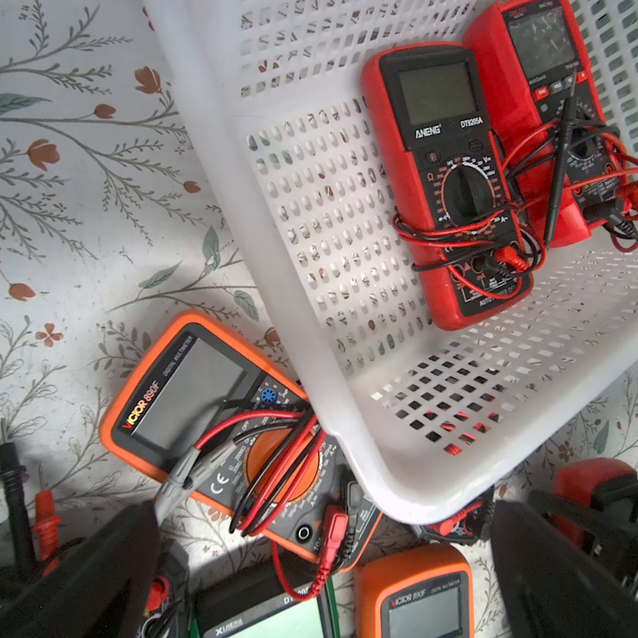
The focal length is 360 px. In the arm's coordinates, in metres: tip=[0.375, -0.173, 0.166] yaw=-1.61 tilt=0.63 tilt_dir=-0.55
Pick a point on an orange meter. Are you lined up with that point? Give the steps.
Orange meter: at (214, 416)
Going straight down, the gripper lands at: (255, 436)
Error right in the image ≈ -0.020 m
Error up in the image ≈ 0.009 m
Image right, in the arm's axes = (cos(yaw), sin(yaw)) = (cos(-1.61), sin(-1.61)) = (-0.039, -0.999)
Image up, in the arm's axes = (-sin(yaw), cos(yaw)) = (0.999, -0.039)
Move = error right × image right + error up × image up = -0.020 × (-0.039, -0.999) + 0.009 × (0.999, -0.039) = (0.010, 0.020) m
Goal = tip + move = (0.375, -0.173) + (0.010, 0.020) = (0.385, -0.153) m
Length of the move = √(0.010² + 0.020²) = 0.022 m
Lined up (within 0.02 m)? 0.022 ≥ 0.02, so no
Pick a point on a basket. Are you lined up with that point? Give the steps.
Basket: at (206, 143)
Going straight down, the gripper lands at: (255, 436)
Error right in the image ≈ -0.029 m
Error up in the image ≈ 0.114 m
Image right, in the arm's axes = (cos(yaw), sin(yaw)) = (cos(-1.61), sin(-1.61)) = (-0.039, -0.999)
Image up, in the arm's axes = (-sin(yaw), cos(yaw)) = (0.999, -0.039)
Move = error right × image right + error up × image up = -0.029 × (-0.039, -0.999) + 0.114 × (0.999, -0.039) = (0.115, 0.025) m
Goal = tip + move = (0.375, -0.173) + (0.115, 0.025) = (0.490, -0.148) m
Length of the move = √(0.115² + 0.025²) = 0.118 m
Lined up (within 0.02 m)? 0.118 ≥ 0.02, so no
